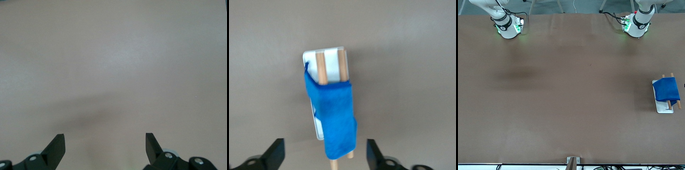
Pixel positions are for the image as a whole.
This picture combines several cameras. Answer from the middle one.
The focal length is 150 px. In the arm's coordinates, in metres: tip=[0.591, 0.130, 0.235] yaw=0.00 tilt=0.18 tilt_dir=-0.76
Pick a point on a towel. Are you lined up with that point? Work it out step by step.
Towel: pixel (334, 115)
Spot straight below the gripper: (321, 113)
Offset right in the image ≈ 0.024 m
Offset up in the image ≈ -0.003 m
Image right, in the arm's axes = (cos(yaw), sin(yaw)) = (cos(0.00), sin(0.00)) = (1.000, 0.000)
Image up, in the arm's axes = (-sin(yaw), cos(yaw)) = (0.000, 1.000)
Move = offset right × image right + offset up × image up = 0.024 × (1.000, 0.000) + (-0.003) × (0.000, 1.000) = (0.024, -0.003) m
Goal = tip + move = (0.591, 0.130) + (0.024, -0.003) = (0.615, 0.127) m
Distance to move = √(0.024² + (-0.003)²) = 0.024 m
Lined up (within 0.02 m)? 0.024 ≥ 0.02, so no
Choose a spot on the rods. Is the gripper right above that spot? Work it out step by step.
Rods: pixel (321, 70)
Spot straight below the gripper: (321, 113)
Offset right in the image ≈ 0.004 m
Offset up in the image ≈ 0.081 m
Image right, in the arm's axes = (cos(yaw), sin(yaw)) = (cos(0.00), sin(0.00)) = (1.000, 0.000)
Image up, in the arm's axes = (-sin(yaw), cos(yaw)) = (0.000, 1.000)
Move = offset right × image right + offset up × image up = 0.004 × (1.000, 0.000) + 0.081 × (0.000, 1.000) = (0.004, 0.081) m
Goal = tip + move = (0.591, 0.130) + (0.004, 0.081) = (0.595, 0.211) m
Distance to move = √(0.004² + 0.081²) = 0.081 m
Lined up (within 0.02 m)? 0.081 ≥ 0.02, so no
